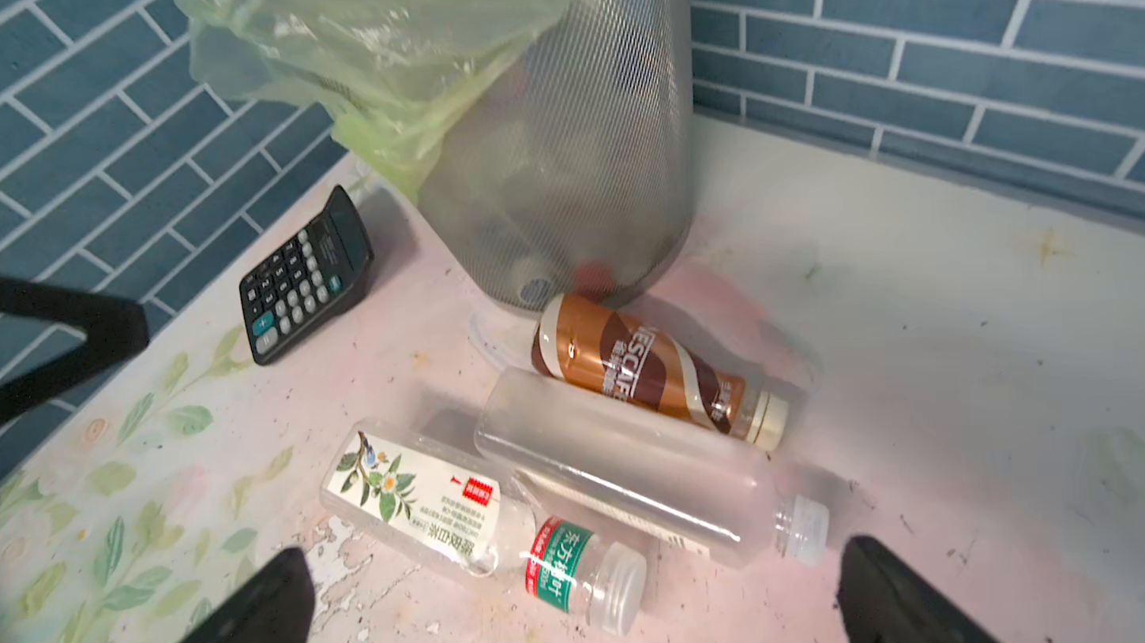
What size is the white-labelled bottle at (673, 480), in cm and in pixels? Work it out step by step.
Actual size ~ 20.2 cm
Opposite edges: (484, 410), (826, 537)
Size in pixels = sqrt((826 - 484)**2 + (537 - 410)**2) = 365 px
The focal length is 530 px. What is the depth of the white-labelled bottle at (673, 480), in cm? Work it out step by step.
Distance from the camera = focal length * actual size / size in pixels = 530 * 20.2 / 365 = 29.3 cm
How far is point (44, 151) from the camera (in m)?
0.480
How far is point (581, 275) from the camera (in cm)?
38.8
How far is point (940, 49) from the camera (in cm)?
38.4
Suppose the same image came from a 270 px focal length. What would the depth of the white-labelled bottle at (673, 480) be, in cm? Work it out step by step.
Distance from the camera = focal length * actual size / size in pixels = 270 * 20.2 / 365 = 14.9 cm
